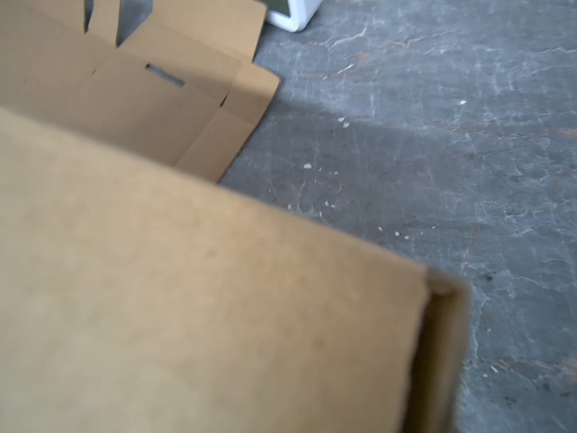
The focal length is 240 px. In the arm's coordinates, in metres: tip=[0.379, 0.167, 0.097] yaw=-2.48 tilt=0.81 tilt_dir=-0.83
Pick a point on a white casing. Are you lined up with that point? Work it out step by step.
White casing: at (299, 21)
Going straight down, the gripper lands at: (324, 334)
Error right in the image ≈ -0.019 m
Error up in the image ≈ 0.271 m
Image right, in the arm's axes = (cos(yaw), sin(yaw)) = (cos(-2.48), sin(-2.48)) = (-0.789, -0.614)
Image up, in the arm's axes = (-sin(yaw), cos(yaw)) = (0.614, -0.789)
Move = error right · image right + error up · image up = -0.019 · (-0.789, -0.614) + 0.271 · (0.614, -0.789) = (0.181, -0.202) m
Goal = tip + move = (0.379, 0.167) + (0.181, -0.202) = (0.560, -0.035) m
Distance to move = √(0.181² + (-0.202)²) = 0.271 m
Lined up (within 0.02 m)? 0.271 ≥ 0.02, so no
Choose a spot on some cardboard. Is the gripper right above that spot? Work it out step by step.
Cardboard: at (172, 96)
Going straight down, the gripper lands at: (324, 334)
Error right in the image ≈ -0.155 m
Error up in the image ≈ 0.212 m
Image right, in the arm's axes = (cos(yaw), sin(yaw)) = (cos(-2.48), sin(-2.48)) = (-0.789, -0.614)
Image up, in the arm's axes = (-sin(yaw), cos(yaw)) = (0.614, -0.789)
Move = error right · image right + error up · image up = -0.155 · (-0.789, -0.614) + 0.212 · (0.614, -0.789) = (0.252, -0.072) m
Goal = tip + move = (0.379, 0.167) + (0.252, -0.072) = (0.631, 0.095) m
Distance to move = √(0.252² + (-0.072)²) = 0.262 m
Lined up (within 0.02 m)? 0.262 ≥ 0.02, so no
